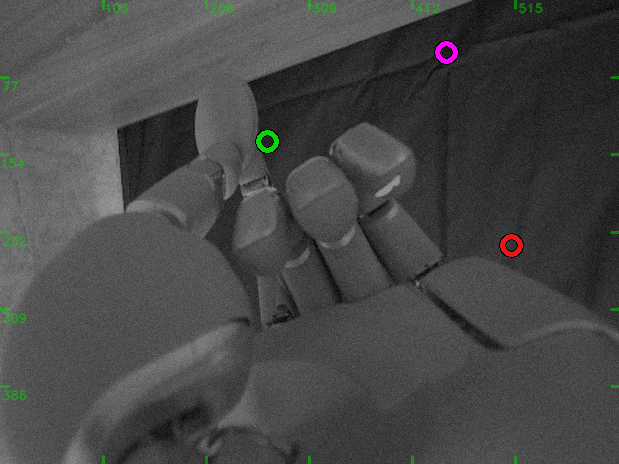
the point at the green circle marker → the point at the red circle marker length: 43 centimetres.
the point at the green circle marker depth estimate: 55 centimetres.
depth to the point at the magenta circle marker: 47 centimetres.
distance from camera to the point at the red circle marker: 45 centimetres.
